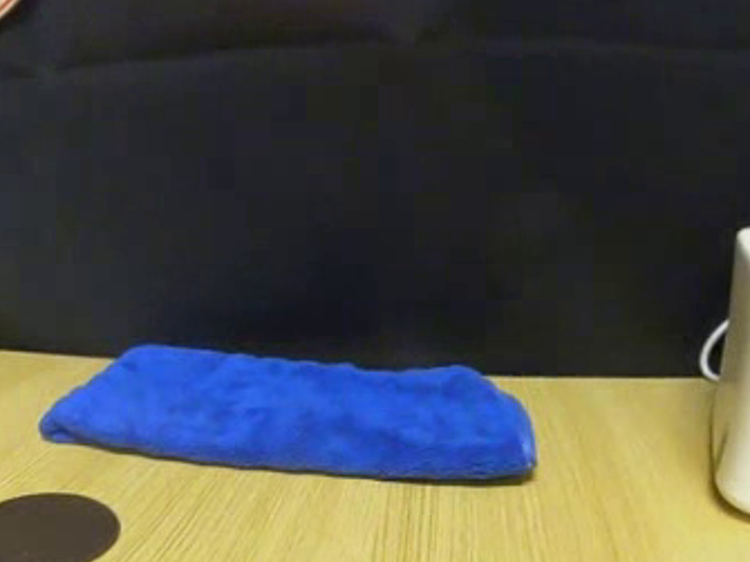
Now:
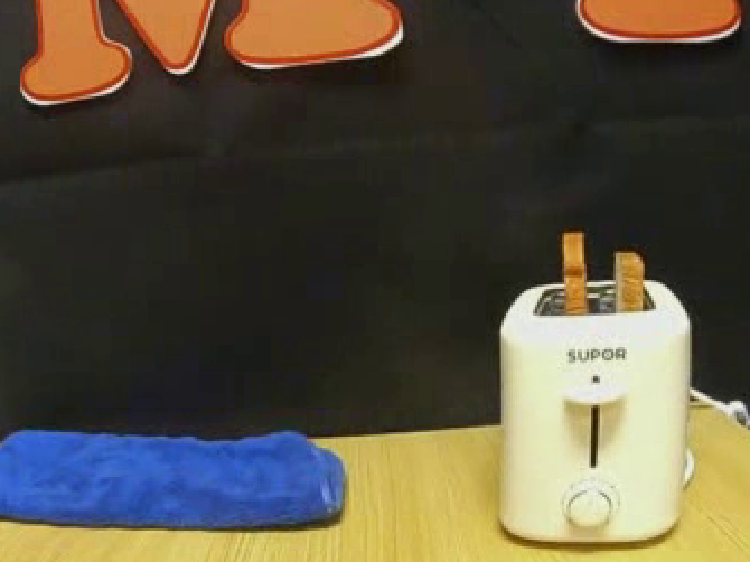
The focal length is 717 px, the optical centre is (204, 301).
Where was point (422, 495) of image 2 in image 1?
[615, 454]
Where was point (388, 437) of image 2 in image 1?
[563, 382]
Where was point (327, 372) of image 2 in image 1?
[502, 302]
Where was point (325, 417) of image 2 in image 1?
[496, 353]
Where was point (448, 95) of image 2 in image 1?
[673, 5]
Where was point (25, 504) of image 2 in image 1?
[158, 436]
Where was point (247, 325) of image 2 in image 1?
[424, 241]
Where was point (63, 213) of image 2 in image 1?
[219, 98]
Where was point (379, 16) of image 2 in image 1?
out of view
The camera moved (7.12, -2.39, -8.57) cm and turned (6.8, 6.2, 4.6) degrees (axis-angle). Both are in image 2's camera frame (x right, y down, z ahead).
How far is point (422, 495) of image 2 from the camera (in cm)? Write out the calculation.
Same point in image 1: (615, 454)
Lens distortion: too large to triangulate
Depth ≈ 49.4 cm
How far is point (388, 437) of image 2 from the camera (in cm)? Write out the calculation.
Same point in image 1: (563, 382)
Lens distortion: too large to triangulate
Depth ≈ 62.7 cm
